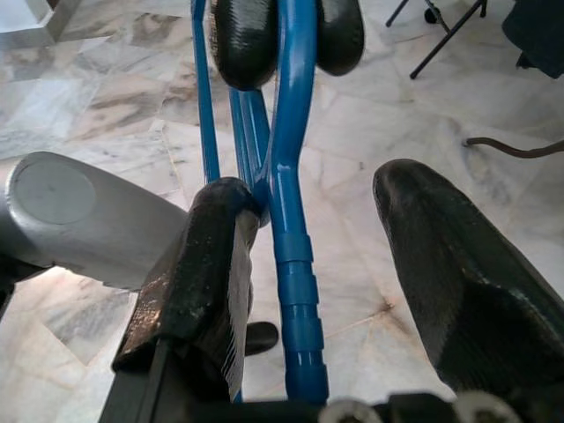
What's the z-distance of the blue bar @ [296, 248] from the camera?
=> 3.3 inches
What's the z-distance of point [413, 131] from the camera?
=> 46.9 inches
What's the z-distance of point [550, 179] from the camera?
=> 39.7 inches
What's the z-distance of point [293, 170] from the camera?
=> 3.6 inches
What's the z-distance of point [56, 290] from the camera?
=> 37.1 inches
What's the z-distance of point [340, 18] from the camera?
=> 3.5 inches
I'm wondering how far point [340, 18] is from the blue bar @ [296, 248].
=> 2.3 inches
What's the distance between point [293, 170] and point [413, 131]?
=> 47.6 inches
